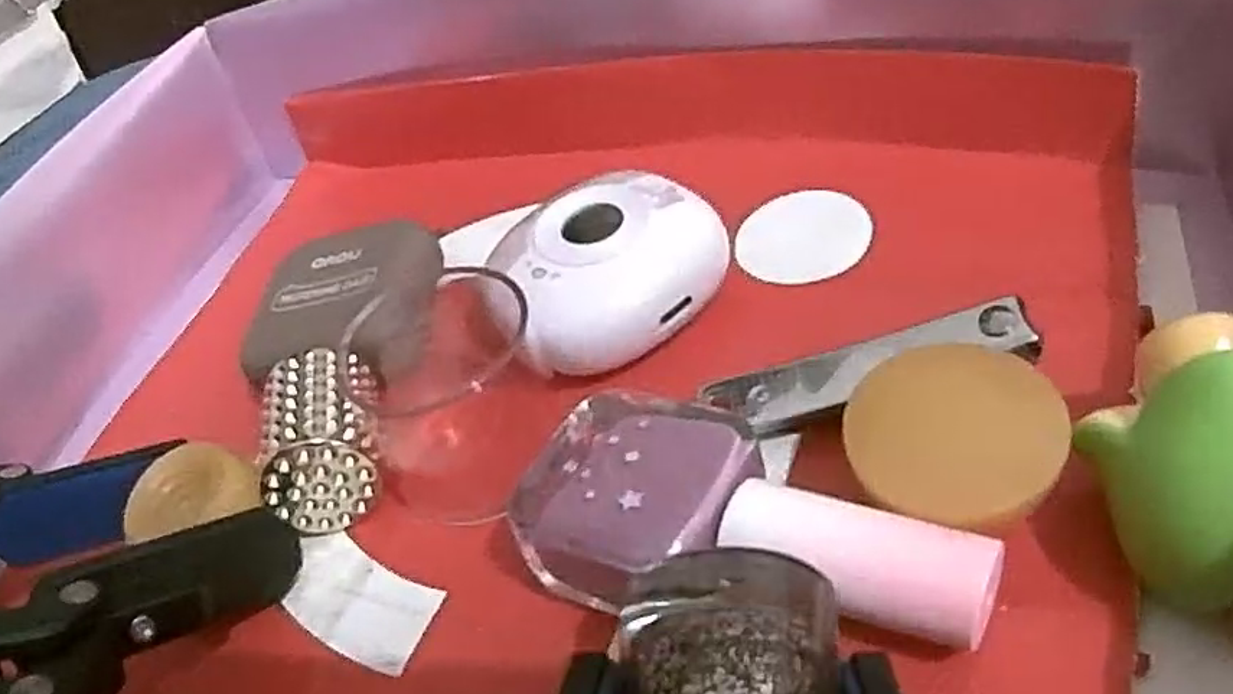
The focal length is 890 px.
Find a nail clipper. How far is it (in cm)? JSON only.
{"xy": [868, 364], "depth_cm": 16.2}
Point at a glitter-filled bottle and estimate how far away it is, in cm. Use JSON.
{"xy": [724, 681], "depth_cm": 10.6}
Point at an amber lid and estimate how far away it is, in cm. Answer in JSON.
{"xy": [955, 436], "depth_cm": 13.7}
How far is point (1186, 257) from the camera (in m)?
0.180
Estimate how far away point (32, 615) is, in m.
0.103
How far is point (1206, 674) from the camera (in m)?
0.121
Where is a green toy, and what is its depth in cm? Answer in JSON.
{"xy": [1214, 494], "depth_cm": 11.1}
